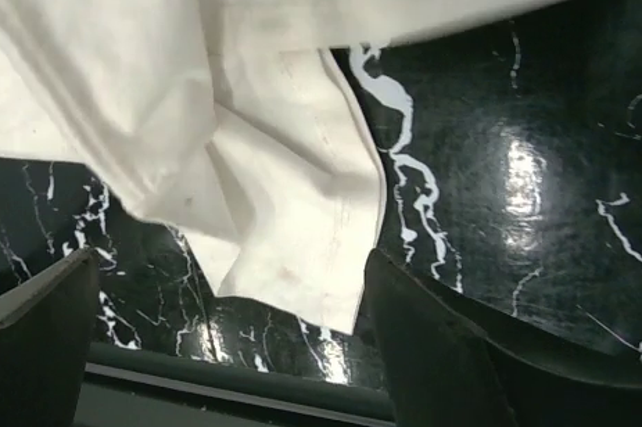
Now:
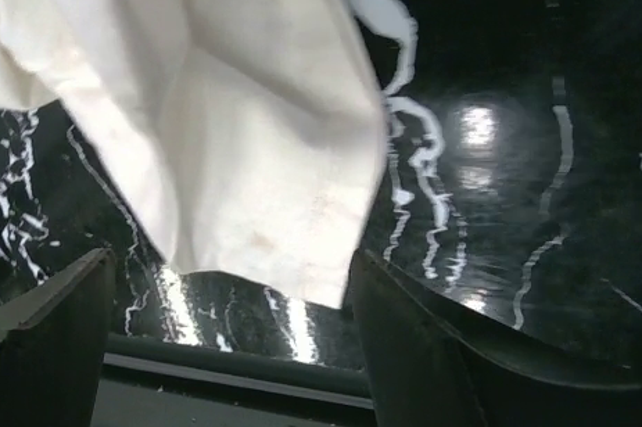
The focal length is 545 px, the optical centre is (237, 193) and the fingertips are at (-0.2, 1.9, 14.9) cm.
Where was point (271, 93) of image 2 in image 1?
[294, 157]
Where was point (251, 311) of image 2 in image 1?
[285, 334]
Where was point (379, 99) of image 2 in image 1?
[384, 157]
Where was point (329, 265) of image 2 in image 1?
[343, 295]
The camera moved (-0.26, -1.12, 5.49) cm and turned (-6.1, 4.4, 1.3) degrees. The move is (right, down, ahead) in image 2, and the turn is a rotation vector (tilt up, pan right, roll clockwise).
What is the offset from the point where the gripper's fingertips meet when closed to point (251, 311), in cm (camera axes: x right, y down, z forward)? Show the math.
Same point in image 1: (285, 334)
Lens distortion: small
Corrected for the turn = (285, 334) rotated by (6.1, -4.4, -1.3) degrees = (245, 272)
Parallax in y = 272 − 311 = -39 px
Pixels from centre = 272 − 193 = 79 px
Depth = (focal length × move down − pixels from centre × move ahead) / parallax = (545 × (-1.12) − 79 × 5.49) / (-39) = (-610.4 − 433.71) / (-39) = -1044.11 / (-39) = 26.8 cm
Right of the camera = (x − centre x) × depth / focal length = (251 − 237) × 26.8 / 545 = 0.7 cm
Down from the camera = (y − centre y) × depth / focal length = (311 − 193) × 26.8 / 545 = 5.8 cm
From the fingertips = (right, down, depth) − fingertips = (0.7, 5.8, 26.8) − (-0.2, 1.9, 14.9) = (0.9, 3.9, 11.9) cm
Is that point where the fingertips would close? no
